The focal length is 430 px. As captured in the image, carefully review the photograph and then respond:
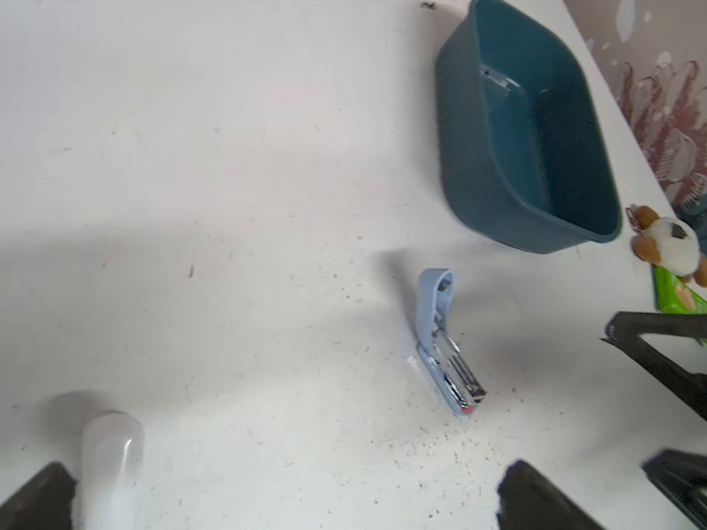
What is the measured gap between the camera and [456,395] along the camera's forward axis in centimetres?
34.1

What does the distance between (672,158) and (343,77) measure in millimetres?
560

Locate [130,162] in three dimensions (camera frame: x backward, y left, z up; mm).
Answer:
(-261, 147, 63)

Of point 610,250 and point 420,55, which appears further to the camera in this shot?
point 610,250

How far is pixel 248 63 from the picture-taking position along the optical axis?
1.122 ft

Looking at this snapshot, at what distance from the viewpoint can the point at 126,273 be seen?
0.24m

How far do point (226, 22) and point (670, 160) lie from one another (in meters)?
0.67

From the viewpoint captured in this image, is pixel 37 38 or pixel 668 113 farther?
pixel 668 113

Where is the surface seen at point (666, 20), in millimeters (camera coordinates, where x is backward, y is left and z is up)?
(-689, -444, 334)

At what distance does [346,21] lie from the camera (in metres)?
0.43

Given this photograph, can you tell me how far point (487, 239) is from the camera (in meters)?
0.43

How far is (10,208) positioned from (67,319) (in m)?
0.07

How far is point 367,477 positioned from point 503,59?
0.45 metres

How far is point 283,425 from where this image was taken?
0.876 ft

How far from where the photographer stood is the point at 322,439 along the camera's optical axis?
0.28 meters

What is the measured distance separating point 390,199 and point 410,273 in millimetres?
62

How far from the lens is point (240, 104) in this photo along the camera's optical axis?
1.066 feet

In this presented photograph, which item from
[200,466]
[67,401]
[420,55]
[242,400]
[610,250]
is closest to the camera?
[67,401]

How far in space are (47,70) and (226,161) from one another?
128 millimetres

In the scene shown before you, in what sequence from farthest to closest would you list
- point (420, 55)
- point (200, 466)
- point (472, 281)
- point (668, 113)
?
point (668, 113) > point (420, 55) > point (472, 281) > point (200, 466)

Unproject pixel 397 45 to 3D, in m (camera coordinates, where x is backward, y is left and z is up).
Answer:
(-0.462, -0.044, 0.219)

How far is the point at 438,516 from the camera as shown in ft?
1.01

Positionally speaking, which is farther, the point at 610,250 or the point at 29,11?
the point at 610,250
